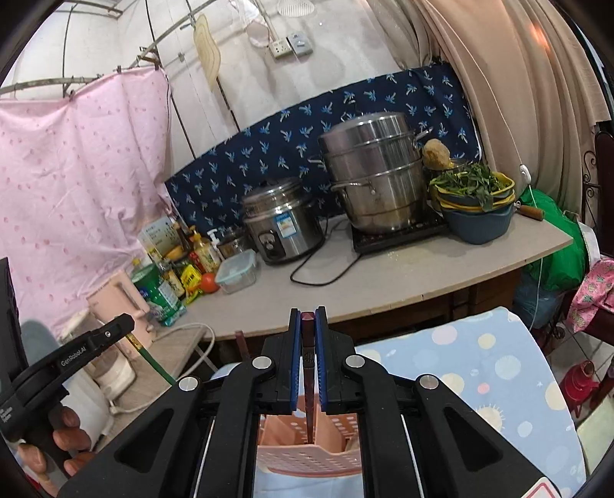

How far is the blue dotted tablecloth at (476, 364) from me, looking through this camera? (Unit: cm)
28 centimetres.
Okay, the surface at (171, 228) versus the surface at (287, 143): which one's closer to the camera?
The surface at (287, 143).
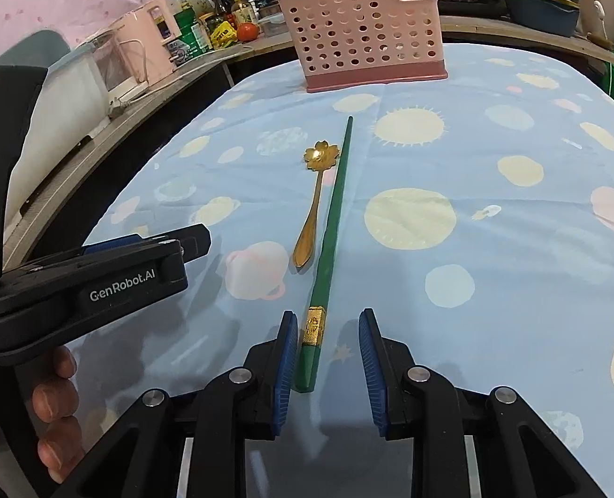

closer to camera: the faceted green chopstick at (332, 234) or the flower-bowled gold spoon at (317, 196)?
The faceted green chopstick.
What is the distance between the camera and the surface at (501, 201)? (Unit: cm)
14 centimetres.
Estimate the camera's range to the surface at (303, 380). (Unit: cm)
12 centimetres.
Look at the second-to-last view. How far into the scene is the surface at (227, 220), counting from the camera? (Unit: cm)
113 centimetres.
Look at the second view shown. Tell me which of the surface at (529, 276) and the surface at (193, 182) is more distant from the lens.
The surface at (193, 182).
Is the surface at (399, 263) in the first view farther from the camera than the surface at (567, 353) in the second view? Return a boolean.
True
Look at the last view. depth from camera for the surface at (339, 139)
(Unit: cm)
24 centimetres.
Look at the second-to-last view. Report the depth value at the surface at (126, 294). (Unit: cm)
56 centimetres.
